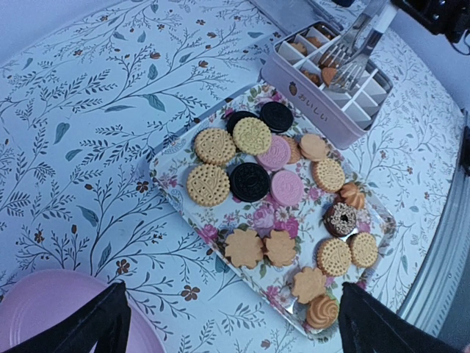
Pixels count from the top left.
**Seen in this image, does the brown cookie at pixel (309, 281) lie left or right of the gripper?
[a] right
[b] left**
[a] right

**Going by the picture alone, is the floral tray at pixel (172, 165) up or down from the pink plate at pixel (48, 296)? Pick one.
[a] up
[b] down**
[a] up

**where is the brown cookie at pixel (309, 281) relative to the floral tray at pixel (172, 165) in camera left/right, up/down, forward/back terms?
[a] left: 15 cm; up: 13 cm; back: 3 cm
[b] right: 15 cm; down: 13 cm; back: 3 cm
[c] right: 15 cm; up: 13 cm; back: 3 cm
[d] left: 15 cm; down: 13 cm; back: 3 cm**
[b] right: 15 cm; down: 13 cm; back: 3 cm

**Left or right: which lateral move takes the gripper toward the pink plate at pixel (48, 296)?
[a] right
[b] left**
[b] left

